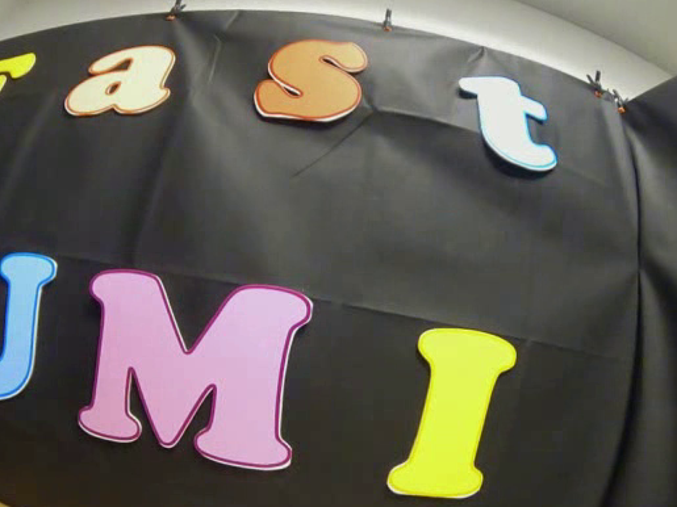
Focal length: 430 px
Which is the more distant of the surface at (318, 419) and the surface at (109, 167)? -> surface at (109, 167)
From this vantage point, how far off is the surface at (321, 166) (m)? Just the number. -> 0.712
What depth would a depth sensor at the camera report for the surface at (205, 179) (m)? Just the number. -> 0.684
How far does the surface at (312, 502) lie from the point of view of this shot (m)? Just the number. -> 0.541
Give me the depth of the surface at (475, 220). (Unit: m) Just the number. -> 0.689
